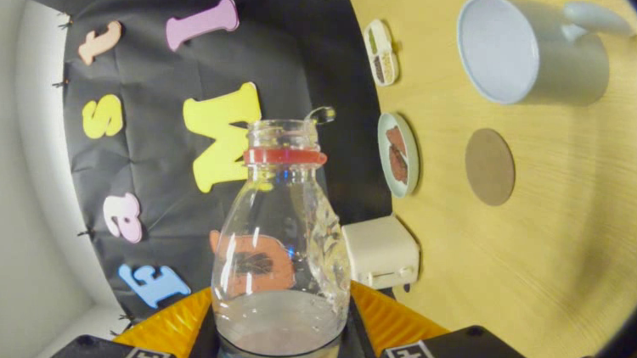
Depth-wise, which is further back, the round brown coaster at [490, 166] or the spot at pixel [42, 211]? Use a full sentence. Of the two, the round brown coaster at [490, 166] and the spot at pixel [42, 211], the farther is the spot at pixel [42, 211].
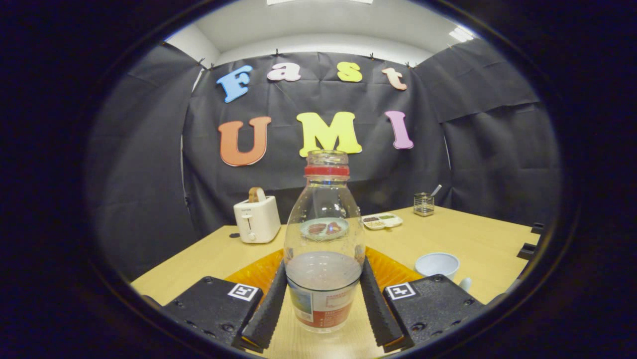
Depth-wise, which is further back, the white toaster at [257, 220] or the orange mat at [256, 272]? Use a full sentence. Of the two, the white toaster at [257, 220] and the orange mat at [256, 272], the farther is the white toaster.
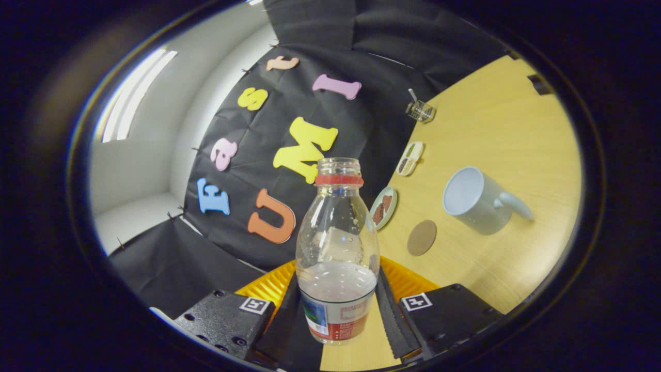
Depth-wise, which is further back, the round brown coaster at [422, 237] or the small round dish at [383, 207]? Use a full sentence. Of the two, the round brown coaster at [422, 237] and the small round dish at [383, 207], the farther is the small round dish.
